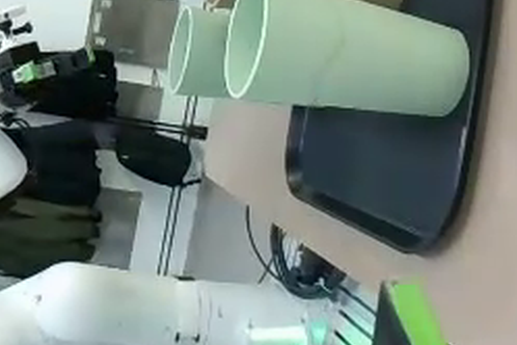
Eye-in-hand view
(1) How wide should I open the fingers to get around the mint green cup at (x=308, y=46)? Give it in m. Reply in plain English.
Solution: Just about 0.072 m.
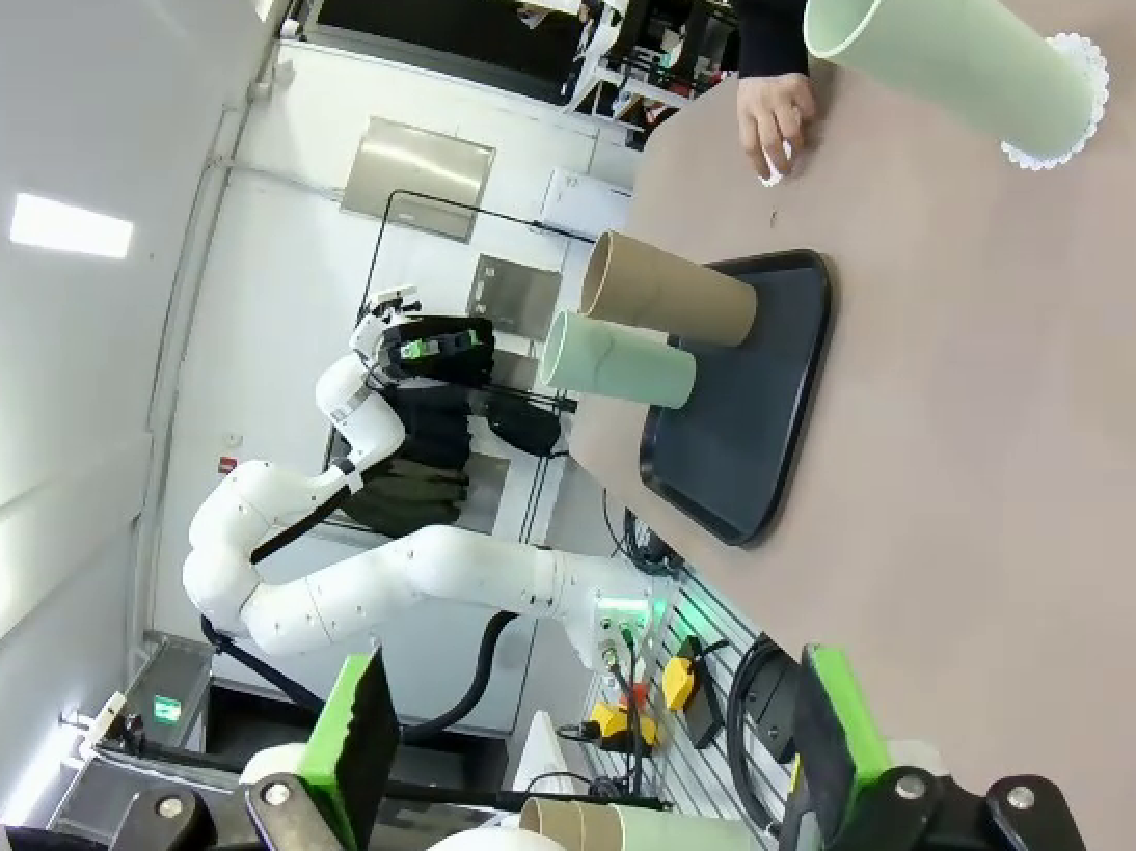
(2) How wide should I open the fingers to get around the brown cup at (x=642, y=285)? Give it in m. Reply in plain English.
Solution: Just about 0.071 m.
